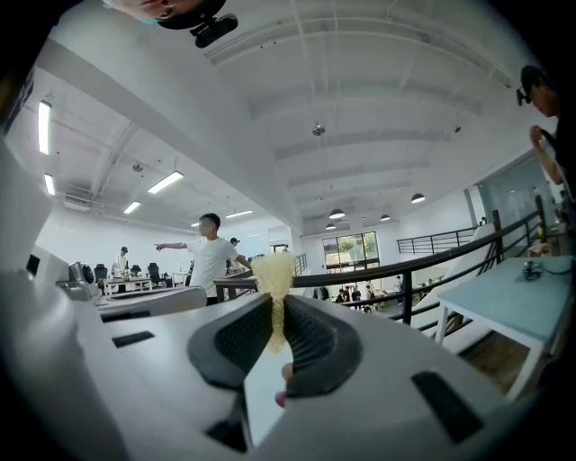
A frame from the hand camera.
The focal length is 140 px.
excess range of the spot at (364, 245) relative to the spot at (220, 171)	4.29 meters
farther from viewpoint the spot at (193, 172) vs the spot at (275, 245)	The spot at (275, 245)
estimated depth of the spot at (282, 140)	2.74 meters
